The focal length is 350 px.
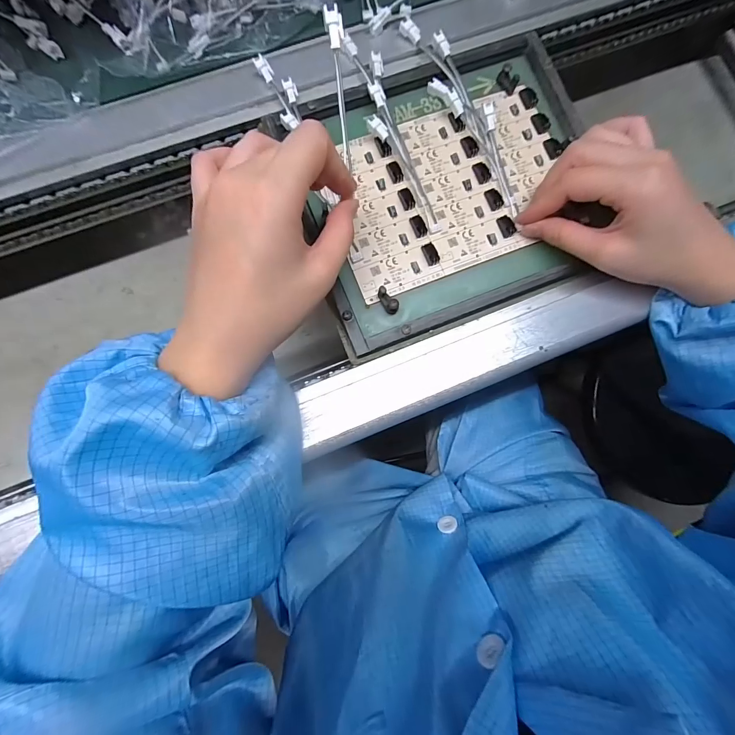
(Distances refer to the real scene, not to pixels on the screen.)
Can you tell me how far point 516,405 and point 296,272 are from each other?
0.383 metres

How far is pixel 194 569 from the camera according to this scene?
0.633 ft

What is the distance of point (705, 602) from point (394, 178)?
1.092 feet

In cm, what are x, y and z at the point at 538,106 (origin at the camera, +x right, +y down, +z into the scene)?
(14.1, -21.5, 29.0)

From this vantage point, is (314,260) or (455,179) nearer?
(314,260)

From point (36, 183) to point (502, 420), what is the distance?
507 mm

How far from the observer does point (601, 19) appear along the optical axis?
1.009ft

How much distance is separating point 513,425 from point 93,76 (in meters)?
0.522

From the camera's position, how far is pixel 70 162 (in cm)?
26.2

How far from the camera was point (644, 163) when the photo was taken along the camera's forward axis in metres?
0.208

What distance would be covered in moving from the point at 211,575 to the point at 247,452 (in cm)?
6.9

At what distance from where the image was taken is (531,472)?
1.440 ft

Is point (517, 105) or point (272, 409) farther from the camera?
point (517, 105)

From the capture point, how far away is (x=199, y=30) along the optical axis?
0.270 meters

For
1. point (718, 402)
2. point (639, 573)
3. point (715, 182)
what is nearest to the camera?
point (639, 573)

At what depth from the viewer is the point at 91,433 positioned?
144 millimetres

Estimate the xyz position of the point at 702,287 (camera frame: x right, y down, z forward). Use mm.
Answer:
(221, -53, 233)

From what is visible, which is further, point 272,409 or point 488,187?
point 488,187

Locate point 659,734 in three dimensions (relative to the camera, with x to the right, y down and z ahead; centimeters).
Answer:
(12.2, 15.4, 14.8)

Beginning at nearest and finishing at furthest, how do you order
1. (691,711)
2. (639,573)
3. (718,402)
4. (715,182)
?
(691,711) → (639,573) → (718,402) → (715,182)

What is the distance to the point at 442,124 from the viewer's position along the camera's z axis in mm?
285

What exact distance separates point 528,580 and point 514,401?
0.826 ft

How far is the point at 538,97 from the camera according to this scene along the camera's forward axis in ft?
0.953
